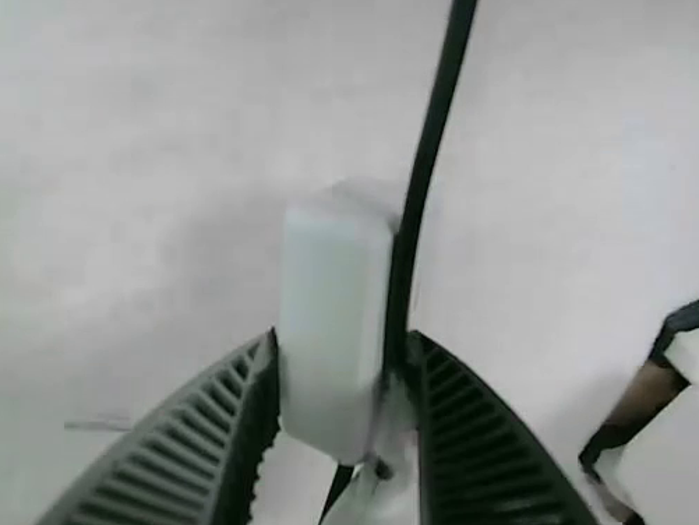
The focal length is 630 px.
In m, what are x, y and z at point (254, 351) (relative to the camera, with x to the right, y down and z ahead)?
(-0.018, 0.017, 0.123)

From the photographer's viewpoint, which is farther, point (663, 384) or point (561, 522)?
point (663, 384)

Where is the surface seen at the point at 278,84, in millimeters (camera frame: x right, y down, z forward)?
(-16, -40, 142)

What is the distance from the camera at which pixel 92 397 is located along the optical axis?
180 mm

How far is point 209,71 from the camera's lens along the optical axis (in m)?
0.136

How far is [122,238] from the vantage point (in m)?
0.153

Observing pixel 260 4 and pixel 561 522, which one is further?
pixel 260 4

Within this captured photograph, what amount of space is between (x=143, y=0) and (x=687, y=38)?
0.133 metres

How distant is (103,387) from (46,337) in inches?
0.93

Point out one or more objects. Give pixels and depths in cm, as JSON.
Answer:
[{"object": "white block", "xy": [332, 327], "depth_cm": 12.0}, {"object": "white table", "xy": [67, 117], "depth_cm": 13.3}]

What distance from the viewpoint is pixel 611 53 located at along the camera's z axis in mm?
161

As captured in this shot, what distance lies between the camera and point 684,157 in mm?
186

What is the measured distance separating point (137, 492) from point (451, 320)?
0.418ft

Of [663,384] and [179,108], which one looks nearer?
[179,108]

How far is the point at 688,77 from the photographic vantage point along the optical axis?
0.560ft

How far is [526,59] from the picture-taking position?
155 millimetres

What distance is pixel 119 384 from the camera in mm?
179

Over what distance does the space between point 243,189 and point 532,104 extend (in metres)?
0.076
